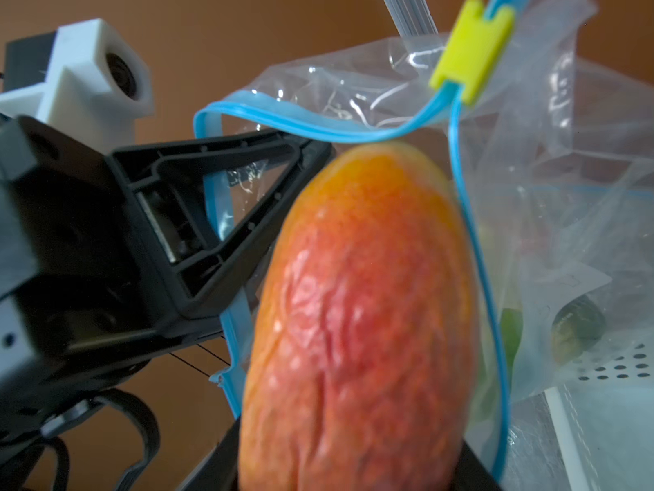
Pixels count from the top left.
<question>Along the viewing direction, how far away is the point at [202, 327]? Answer in a sentence.</question>
<answer>It's about 111 millimetres away.</answer>
<question>Say which is more distant from the camera: the point at [205, 417] or the point at [190, 334]. Answer in a sentence.</question>
<answer>The point at [205, 417] is the more distant one.</answer>
<question>At what distance from the camera does the point at [204, 143] appear? Answer in a sentence.</question>
<answer>It's about 111 millimetres away.</answer>
<question>Tell me if the point at [44, 355] is nearer to the camera than 28 millimetres.</question>
<answer>no</answer>
<question>distance from camera to the point at [141, 249]? Tell me briefly.</question>
<answer>Roughly 103 millimetres from the viewpoint.</answer>
<question>From where this photo was taken, how far away is the point at [128, 207]? Answer in a sentence.</question>
<answer>I'd estimate 103 millimetres.</answer>
<question>Between the point at [190, 334] and the point at [128, 207], what's the distance? Tell me briefly.</question>
<answer>Best guess: 49 millimetres.</answer>
